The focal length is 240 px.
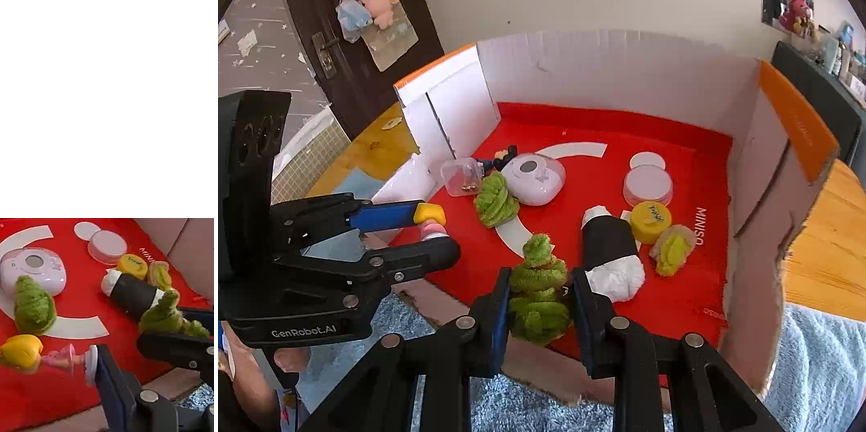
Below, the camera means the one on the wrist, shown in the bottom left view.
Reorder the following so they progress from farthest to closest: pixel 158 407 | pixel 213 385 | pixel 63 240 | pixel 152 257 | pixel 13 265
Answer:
1. pixel 152 257
2. pixel 63 240
3. pixel 13 265
4. pixel 213 385
5. pixel 158 407

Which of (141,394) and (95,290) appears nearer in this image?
(141,394)

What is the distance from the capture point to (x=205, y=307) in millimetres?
233

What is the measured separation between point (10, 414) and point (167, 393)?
0.296 feet

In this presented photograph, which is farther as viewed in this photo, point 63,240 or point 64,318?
point 63,240

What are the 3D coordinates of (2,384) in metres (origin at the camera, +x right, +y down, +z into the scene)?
(-0.062, 0.038, 0.136)

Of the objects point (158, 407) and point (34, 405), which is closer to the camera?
point (158, 407)

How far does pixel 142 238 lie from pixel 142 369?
0.166 metres

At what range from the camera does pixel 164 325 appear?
14.8 cm

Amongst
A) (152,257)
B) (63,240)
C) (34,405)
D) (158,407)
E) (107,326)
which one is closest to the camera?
(158,407)

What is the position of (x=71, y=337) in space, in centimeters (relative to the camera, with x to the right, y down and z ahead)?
(-2.5, 0.9, 17.1)

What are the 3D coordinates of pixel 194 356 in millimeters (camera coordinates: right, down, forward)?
(49, 18, 128)

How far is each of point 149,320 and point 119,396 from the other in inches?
2.93

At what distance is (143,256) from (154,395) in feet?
0.650

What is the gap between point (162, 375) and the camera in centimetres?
17.9

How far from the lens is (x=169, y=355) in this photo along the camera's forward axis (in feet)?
0.456

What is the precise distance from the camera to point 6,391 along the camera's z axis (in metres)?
0.135

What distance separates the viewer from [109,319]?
19.3cm

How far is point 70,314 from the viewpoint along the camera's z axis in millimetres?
184

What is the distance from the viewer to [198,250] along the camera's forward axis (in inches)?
9.53

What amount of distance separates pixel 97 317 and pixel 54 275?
0.157 feet

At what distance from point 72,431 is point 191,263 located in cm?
21.4

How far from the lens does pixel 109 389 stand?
3.78 inches
